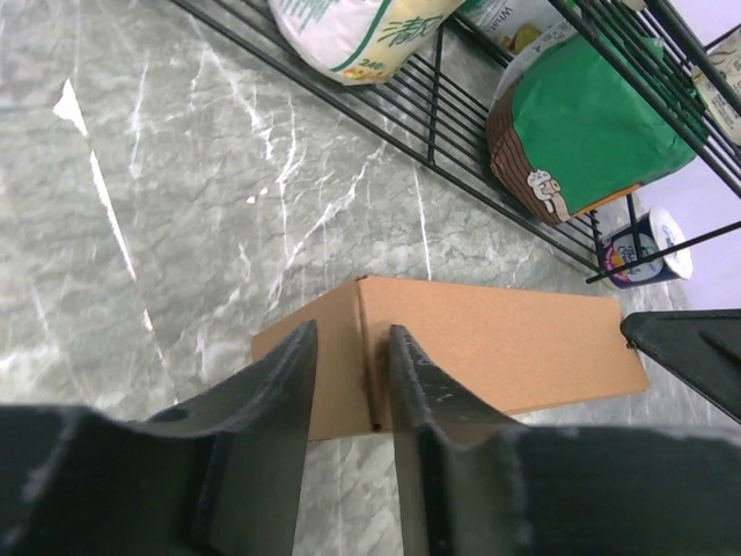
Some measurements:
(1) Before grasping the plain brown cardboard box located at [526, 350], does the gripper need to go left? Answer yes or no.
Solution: No.
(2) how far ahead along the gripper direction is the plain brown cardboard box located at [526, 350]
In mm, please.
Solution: ~18 mm.
